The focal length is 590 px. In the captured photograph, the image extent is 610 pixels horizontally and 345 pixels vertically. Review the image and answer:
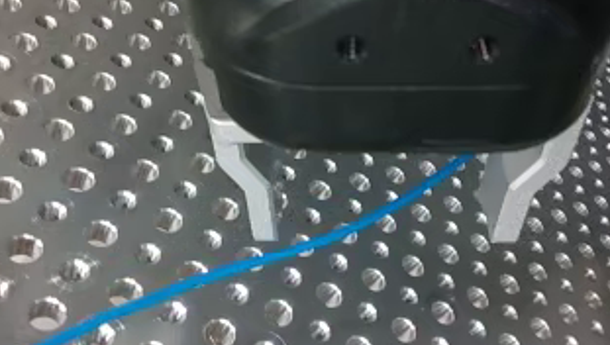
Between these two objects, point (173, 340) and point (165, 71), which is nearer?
point (173, 340)

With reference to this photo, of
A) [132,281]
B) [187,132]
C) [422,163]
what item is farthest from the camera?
[422,163]

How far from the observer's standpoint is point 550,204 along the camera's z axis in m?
0.280

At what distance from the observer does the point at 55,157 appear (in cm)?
18.6

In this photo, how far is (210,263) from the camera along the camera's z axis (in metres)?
0.183

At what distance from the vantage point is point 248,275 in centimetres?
18.6

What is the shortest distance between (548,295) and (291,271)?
11.4 cm

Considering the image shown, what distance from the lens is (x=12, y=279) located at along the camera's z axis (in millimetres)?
157

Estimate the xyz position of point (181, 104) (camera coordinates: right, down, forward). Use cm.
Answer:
(-4.5, -2.4, 22.1)

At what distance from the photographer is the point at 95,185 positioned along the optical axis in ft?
0.607

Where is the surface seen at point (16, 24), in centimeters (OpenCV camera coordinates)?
(-9.9, -5.1, 21.4)

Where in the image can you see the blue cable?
(216, 273)

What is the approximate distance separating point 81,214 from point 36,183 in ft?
0.051

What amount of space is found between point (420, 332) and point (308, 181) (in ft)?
0.222

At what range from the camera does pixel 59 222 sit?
17.3cm

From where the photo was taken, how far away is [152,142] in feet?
0.671

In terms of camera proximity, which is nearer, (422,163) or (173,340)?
(173,340)

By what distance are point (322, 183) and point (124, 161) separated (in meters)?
0.071
